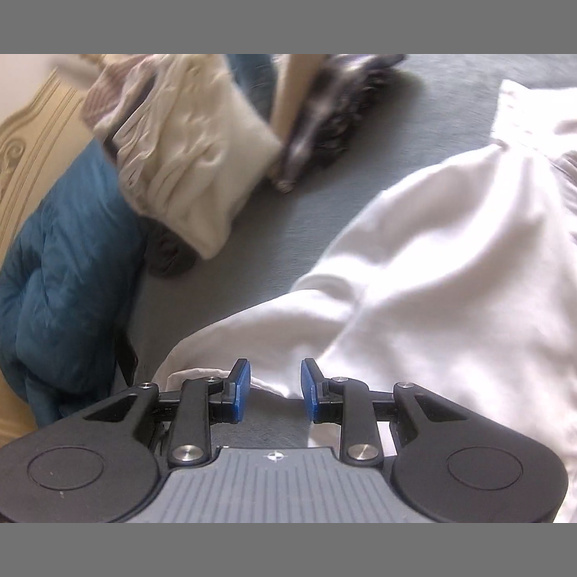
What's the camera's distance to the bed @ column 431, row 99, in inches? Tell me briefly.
Maybe 9.6 inches.
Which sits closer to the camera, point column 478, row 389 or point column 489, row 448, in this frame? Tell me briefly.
The nearer one is point column 489, row 448.
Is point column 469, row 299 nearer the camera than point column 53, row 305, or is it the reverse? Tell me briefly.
That's point column 469, row 299.
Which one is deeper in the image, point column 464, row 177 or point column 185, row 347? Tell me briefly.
It's point column 185, row 347.
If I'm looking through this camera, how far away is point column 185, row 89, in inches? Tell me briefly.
Somewhere near 12.8 inches.
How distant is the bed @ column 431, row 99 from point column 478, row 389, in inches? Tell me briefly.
10.8 inches
